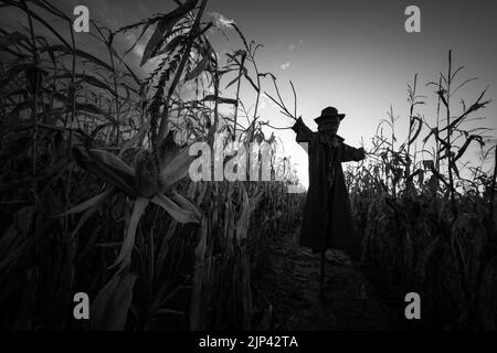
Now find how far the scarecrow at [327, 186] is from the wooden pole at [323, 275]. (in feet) In the real scene, the wooden pole at [323, 275] and the scarecrow at [327, 186] are separated by 2.9 ft, point to point.
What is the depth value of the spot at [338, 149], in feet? The camera sees the spot at [338, 149] at a depth of 9.5 ft.
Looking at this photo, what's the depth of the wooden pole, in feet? Measured from the camera, the wooden pole is 8.6 ft away.
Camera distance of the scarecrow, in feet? From where the picture was taken, the scarecrow is about 9.4 ft away.
